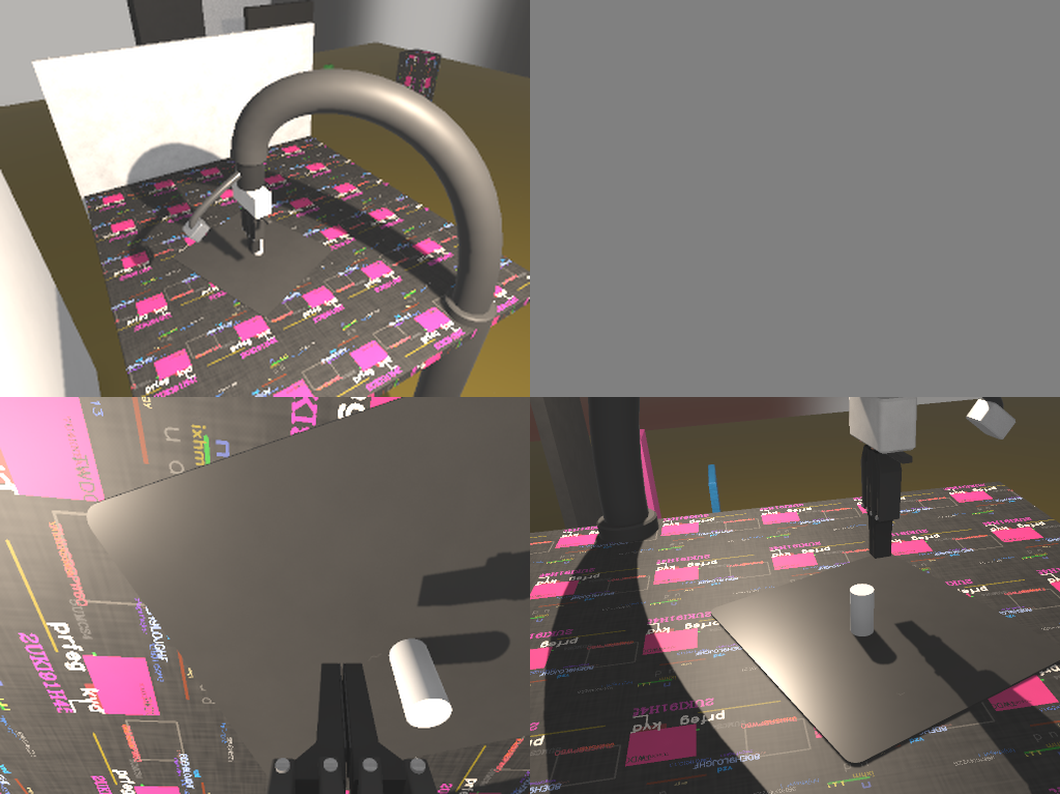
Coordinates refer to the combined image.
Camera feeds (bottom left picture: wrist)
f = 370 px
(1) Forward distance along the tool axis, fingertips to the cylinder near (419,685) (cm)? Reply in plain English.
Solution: Looking down the gripper's axis, the fingertips are behind the cylinder near (419,685) by 2.2 cm.
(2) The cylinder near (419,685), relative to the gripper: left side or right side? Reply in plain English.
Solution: To bring the tool in line with the cylinder near (419,685), nudge it right.
